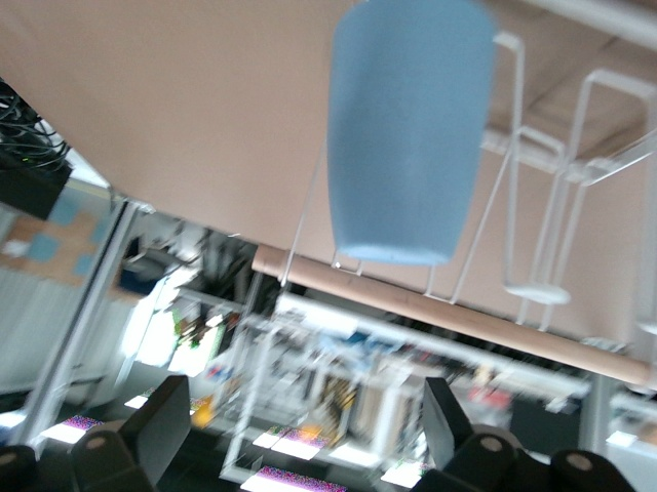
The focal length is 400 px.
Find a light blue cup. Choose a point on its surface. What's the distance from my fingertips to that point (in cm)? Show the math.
Where the fingertips would meet: pixel (306, 400), depth ≈ 16.4 cm
Light blue cup: pixel (414, 60), depth ≈ 16.0 cm
Ahead = object depth − fingertip depth = 16.0 − 16.4 = -0.4 cm
Right of the fingertips ≈ 4.4 cm
Down from the fingertips ≈ -13.9 cm
Total distance = √(ahead² + right² + down²) = √((-0.4)² + 4.4² + (-13.9)²) = 14.6 cm
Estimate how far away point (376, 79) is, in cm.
16.7
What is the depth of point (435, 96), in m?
0.158
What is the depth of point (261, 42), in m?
0.304
